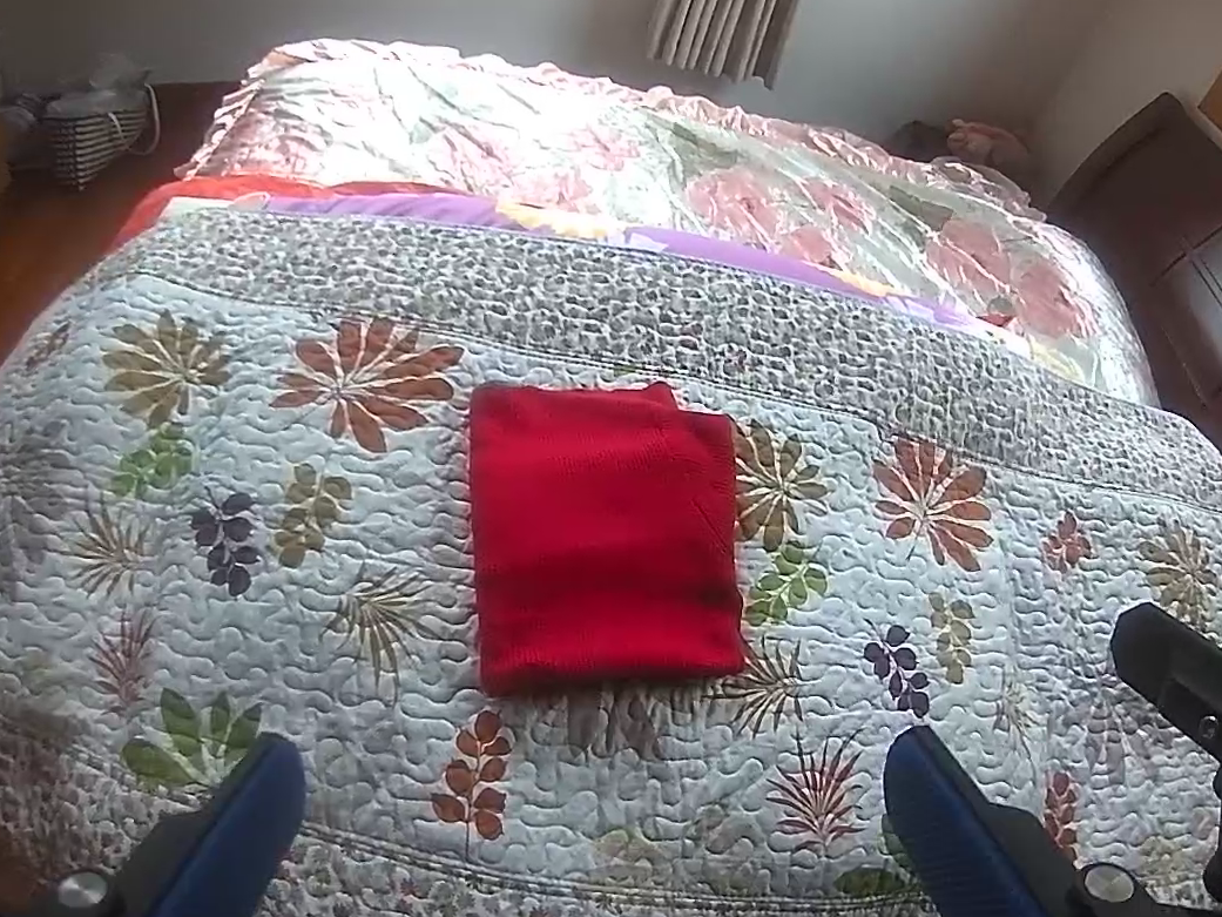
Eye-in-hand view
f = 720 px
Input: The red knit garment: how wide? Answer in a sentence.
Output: The real-world width of the red knit garment is close to 222 mm.
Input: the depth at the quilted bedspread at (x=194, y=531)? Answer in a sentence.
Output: The camera depth at the quilted bedspread at (x=194, y=531) is 543 mm.
